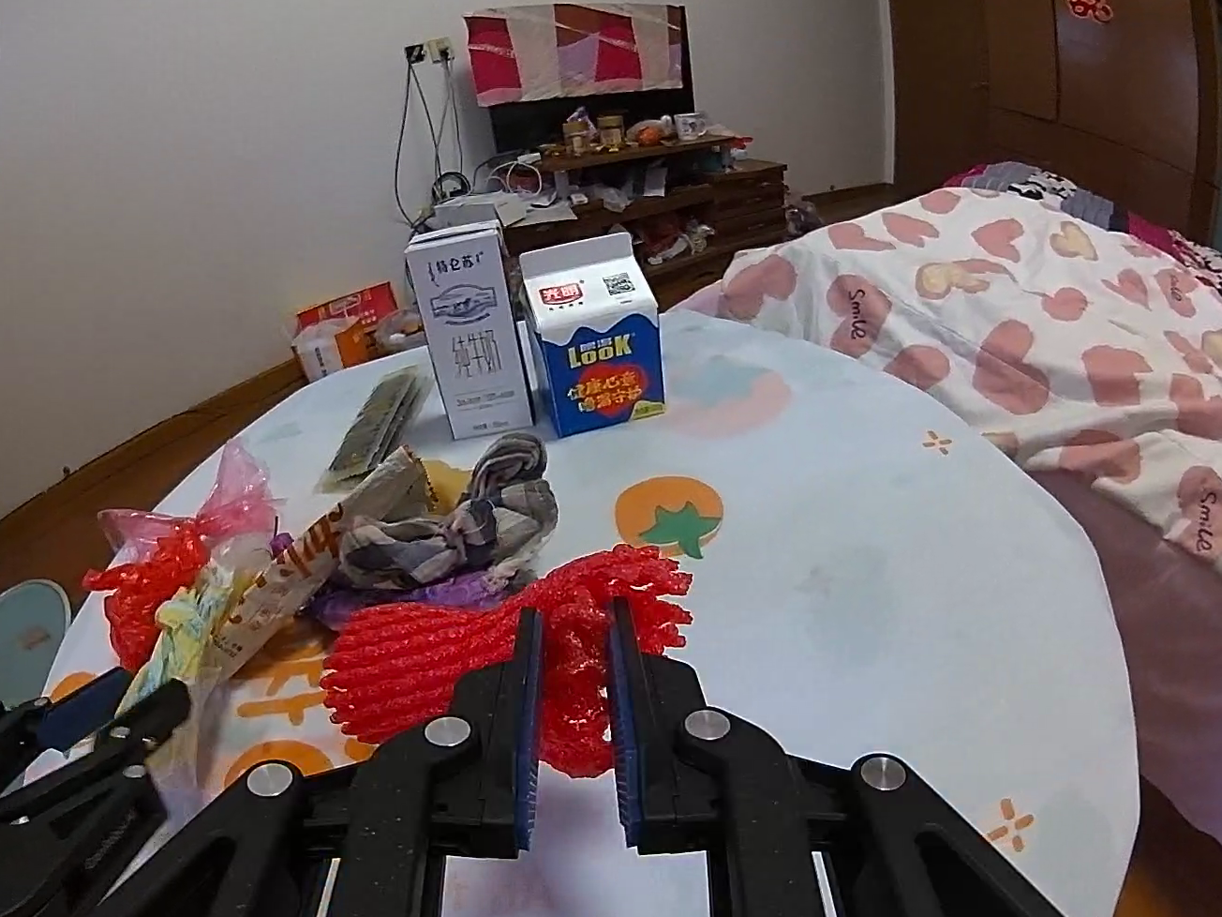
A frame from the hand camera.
A grasp on the white carton at 456,267 requires a jaw opening of about 5 centimetres.
The true width of the blue milk carton at 591,306 is 7 centimetres.
Based on the photo, the length of the blue milk carton at 591,306 is estimated at 11 centimetres.
The real-world distance between the white fruit-print cloth at 946,306 and the white carton at 456,267 is approximately 65 centimetres.
In this image, the depth of the white fruit-print cloth is roughly 61 centimetres.
